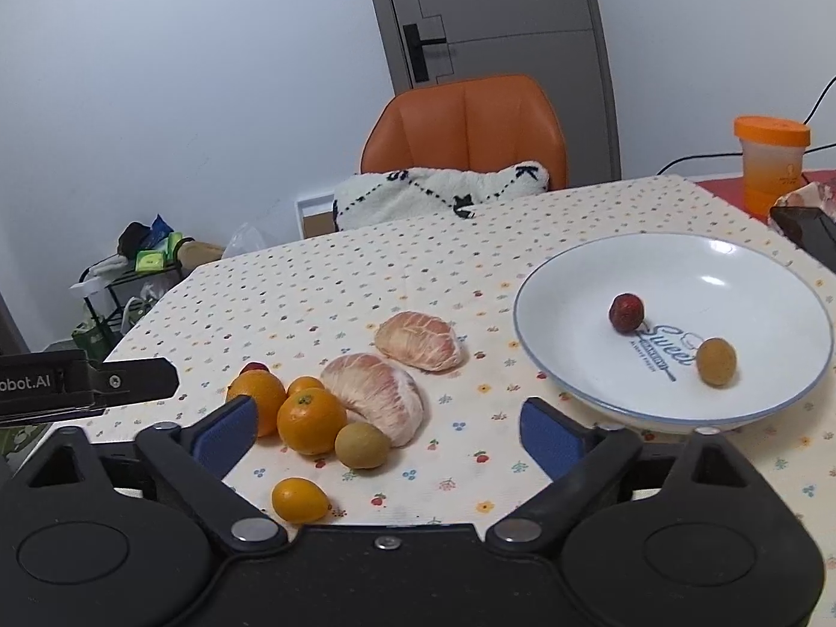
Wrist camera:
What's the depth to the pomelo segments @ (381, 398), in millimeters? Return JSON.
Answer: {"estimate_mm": 256}
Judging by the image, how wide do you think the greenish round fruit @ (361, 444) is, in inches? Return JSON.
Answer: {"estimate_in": 1.1}
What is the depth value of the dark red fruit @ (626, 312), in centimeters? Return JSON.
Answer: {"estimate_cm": 25.6}
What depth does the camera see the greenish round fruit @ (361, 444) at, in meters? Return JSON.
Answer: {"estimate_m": 0.221}
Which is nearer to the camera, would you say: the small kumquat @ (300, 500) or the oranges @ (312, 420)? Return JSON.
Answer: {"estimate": "small kumquat"}
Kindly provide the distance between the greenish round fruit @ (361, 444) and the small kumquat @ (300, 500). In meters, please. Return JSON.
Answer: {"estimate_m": 0.044}
